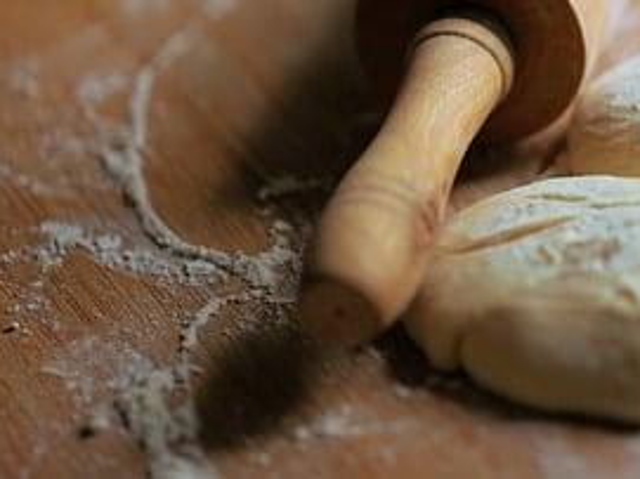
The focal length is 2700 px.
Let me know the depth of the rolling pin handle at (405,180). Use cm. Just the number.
65.4
